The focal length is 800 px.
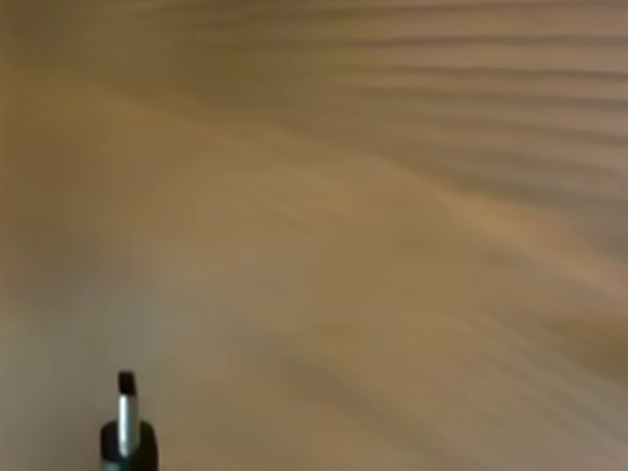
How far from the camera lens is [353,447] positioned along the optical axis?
0.788 ft

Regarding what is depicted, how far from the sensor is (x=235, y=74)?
245mm

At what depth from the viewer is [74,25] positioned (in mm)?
300

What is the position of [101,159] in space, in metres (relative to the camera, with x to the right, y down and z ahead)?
(-0.084, -0.030, 0.304)

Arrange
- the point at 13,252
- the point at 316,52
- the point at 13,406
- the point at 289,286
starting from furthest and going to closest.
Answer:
the point at 13,406, the point at 13,252, the point at 289,286, the point at 316,52

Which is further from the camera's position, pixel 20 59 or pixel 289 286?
pixel 20 59

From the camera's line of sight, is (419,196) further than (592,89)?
Yes

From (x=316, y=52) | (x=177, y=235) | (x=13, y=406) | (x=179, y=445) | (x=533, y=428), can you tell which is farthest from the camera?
(x=13, y=406)

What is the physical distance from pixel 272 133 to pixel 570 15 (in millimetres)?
90

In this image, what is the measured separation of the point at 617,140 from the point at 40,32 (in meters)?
0.23

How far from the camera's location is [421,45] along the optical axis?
201mm

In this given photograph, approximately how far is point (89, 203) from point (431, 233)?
162mm

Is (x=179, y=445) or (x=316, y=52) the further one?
(x=179, y=445)

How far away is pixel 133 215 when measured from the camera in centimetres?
29.6

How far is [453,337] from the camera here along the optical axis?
0.691ft

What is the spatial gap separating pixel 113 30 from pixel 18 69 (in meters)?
0.08

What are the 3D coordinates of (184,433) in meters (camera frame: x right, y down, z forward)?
(-0.050, 0.076, 0.299)

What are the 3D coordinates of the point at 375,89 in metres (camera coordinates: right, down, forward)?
(0.014, -0.037, 0.213)

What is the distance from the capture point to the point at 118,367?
12.73 inches

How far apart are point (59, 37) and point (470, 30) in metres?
0.18

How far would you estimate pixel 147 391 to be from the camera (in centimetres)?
31.2

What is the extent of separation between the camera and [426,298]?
0.21 m

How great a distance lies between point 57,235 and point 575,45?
235 millimetres
